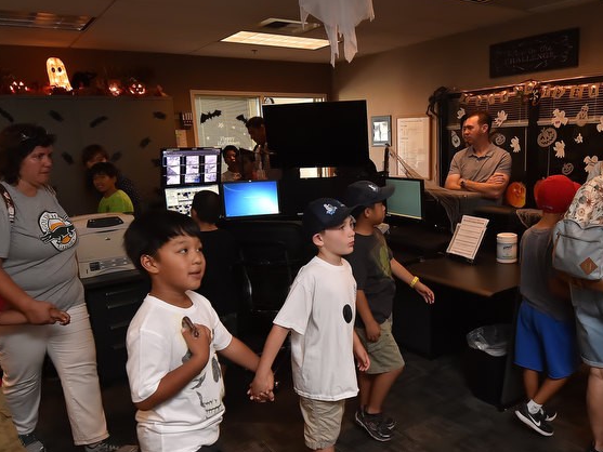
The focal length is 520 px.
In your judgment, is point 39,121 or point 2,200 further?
point 39,121

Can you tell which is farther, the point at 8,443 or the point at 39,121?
the point at 39,121

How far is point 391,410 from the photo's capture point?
8.84 feet

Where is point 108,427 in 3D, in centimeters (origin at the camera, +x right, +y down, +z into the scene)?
(-98, 106, 281)

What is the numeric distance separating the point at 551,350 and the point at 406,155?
14.9 feet

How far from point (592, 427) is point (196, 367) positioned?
1.72 m

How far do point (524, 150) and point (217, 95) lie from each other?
3.89 meters

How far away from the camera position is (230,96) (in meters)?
7.13

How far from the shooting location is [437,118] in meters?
6.03

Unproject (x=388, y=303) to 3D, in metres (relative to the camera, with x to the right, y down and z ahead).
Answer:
(0.42, 0.37, 2.42)

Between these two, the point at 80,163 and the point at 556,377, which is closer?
the point at 556,377

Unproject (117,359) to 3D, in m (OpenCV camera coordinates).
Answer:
(-1.07, 0.80, 3.23)

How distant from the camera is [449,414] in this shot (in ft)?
8.48

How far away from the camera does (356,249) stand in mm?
2243

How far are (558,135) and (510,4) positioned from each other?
125cm

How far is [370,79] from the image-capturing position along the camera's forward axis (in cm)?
703

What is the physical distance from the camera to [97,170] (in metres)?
4.20

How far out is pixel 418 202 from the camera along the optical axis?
3.50m

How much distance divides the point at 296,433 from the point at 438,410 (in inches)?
29.9

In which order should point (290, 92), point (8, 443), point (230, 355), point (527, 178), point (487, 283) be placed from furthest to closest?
point (290, 92)
point (527, 178)
point (487, 283)
point (8, 443)
point (230, 355)

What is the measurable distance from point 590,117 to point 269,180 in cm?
290

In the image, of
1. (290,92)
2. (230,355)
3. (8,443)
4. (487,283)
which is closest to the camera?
(230,355)

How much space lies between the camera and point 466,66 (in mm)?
5643
